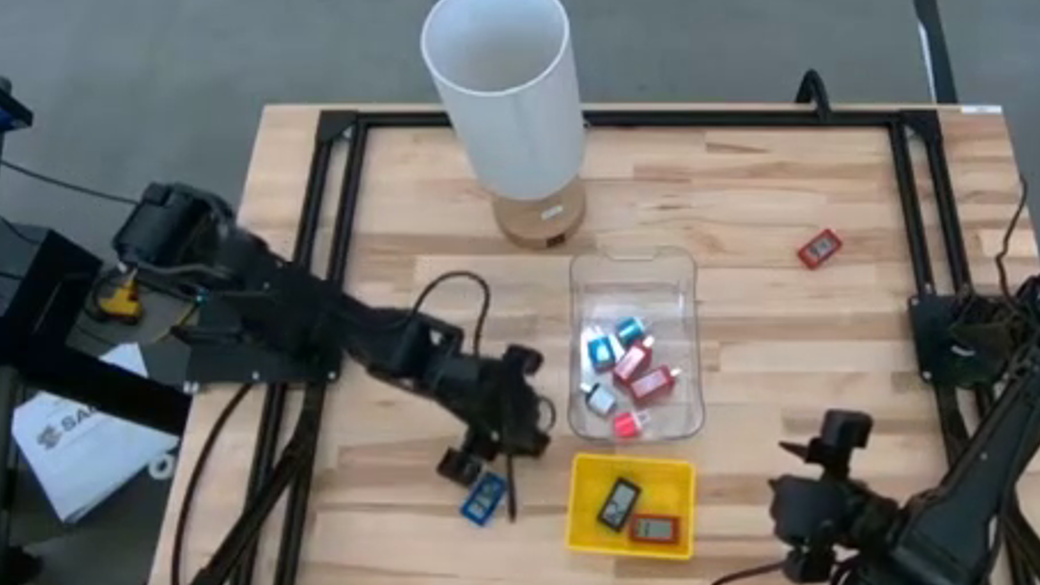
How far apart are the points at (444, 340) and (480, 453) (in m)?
0.162
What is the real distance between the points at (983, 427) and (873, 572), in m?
0.155
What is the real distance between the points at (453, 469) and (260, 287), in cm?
31.3
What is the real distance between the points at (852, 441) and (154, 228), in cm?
69.9
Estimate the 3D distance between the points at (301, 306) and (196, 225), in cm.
12.6
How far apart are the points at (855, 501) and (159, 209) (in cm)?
70.5
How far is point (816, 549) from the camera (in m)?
0.746
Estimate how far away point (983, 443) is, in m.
0.592
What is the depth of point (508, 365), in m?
0.776
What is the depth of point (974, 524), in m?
0.580
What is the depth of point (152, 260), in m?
0.666
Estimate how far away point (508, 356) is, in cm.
91.8
